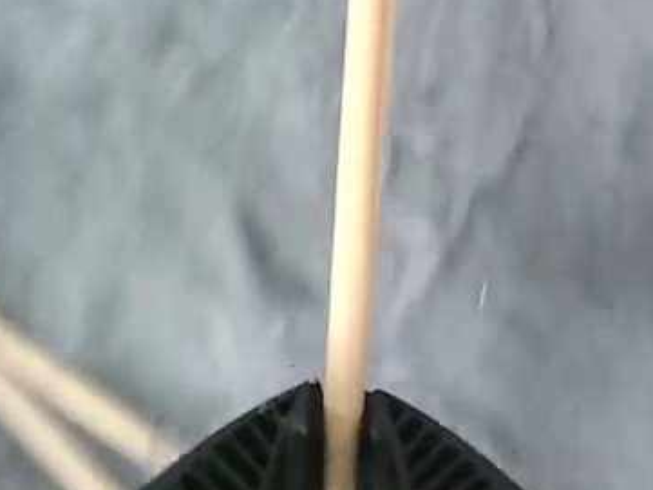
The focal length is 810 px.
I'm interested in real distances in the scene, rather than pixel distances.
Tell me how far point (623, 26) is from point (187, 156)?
0.324 feet

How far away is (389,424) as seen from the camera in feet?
0.393

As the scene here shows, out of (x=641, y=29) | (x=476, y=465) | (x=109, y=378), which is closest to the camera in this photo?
(x=476, y=465)

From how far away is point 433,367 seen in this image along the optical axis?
0.186 meters

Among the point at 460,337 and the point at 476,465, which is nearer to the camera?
the point at 476,465

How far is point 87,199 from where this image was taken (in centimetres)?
19.1

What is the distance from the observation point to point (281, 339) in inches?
7.48

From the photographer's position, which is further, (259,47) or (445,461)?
(259,47)

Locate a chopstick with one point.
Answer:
(366, 120)

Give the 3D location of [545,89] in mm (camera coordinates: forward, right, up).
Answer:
(175, 47, 34)

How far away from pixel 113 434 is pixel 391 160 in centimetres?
9.3

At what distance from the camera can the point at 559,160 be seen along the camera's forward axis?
17.6 centimetres

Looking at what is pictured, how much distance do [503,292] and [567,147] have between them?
3.5 centimetres

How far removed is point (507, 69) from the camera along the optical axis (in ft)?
0.575

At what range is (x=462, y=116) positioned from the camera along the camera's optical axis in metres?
0.178

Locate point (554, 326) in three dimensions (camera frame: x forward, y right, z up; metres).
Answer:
(0.181, 0.052, -0.018)

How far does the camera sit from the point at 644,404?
0.181m

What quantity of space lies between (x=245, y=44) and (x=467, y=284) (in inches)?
2.84
